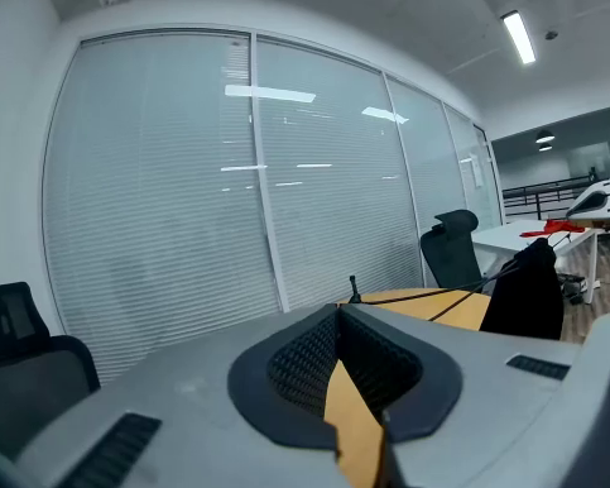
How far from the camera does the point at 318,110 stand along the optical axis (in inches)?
36.82

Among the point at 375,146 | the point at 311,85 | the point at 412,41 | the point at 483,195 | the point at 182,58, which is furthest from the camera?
the point at 483,195

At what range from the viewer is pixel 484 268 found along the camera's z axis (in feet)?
6.303

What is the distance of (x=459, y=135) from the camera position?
1.697 metres

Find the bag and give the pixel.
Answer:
(529, 292)

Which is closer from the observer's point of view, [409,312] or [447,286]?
[409,312]

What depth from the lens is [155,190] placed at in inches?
26.78

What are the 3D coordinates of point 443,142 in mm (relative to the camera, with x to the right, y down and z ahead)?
(1469, -1049, 1511)

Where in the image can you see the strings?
[469, 288]

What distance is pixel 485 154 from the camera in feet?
7.122

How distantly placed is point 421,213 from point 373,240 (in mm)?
576

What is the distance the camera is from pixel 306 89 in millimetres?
894

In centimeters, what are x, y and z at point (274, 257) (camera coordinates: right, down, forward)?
(-14.1, 6.3, 89.9)

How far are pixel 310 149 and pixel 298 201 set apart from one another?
11.56 inches

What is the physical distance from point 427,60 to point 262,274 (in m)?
3.145

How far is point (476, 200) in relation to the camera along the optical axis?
187.0 centimetres

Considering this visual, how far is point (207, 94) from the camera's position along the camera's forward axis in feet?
2.316

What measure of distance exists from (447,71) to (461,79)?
579 millimetres

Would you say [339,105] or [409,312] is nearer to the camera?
[409,312]
